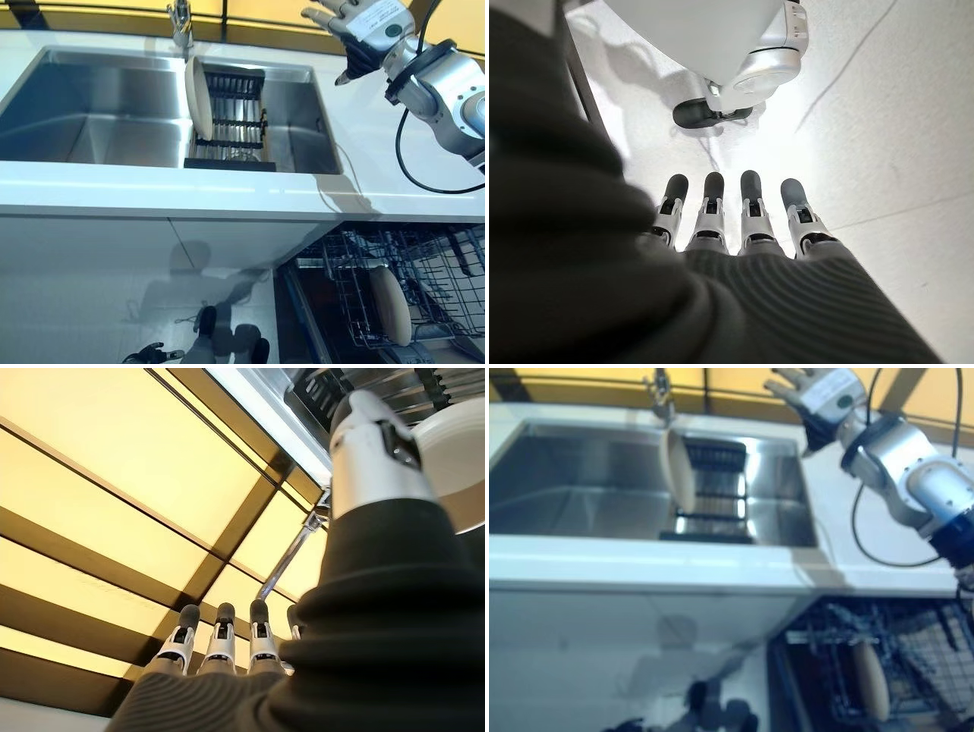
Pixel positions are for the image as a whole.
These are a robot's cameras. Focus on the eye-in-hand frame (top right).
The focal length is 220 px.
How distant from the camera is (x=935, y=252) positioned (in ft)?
1.606

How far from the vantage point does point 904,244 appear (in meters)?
0.495

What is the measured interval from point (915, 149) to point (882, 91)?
13.8 centimetres

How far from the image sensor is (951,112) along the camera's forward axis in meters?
0.447

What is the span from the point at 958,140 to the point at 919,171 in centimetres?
9.9

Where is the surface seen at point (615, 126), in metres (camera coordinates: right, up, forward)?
(-0.224, 0.132, 0.518)

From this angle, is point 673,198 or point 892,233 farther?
point 892,233

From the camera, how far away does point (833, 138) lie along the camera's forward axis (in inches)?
18.94

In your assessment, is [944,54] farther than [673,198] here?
Yes

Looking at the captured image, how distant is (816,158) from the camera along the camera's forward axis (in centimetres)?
49.1

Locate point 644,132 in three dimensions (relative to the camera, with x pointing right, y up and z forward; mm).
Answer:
(-156, 116, 517)

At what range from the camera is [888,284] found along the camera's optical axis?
511mm

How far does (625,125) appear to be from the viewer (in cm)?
51.7

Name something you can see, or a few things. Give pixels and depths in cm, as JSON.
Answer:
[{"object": "pale floor", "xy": [883, 114], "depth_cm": 46.3}]

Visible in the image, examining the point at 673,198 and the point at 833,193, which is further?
the point at 833,193

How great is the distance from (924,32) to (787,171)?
0.376 meters

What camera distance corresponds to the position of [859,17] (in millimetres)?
441

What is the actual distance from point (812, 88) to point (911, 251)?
1.377ft
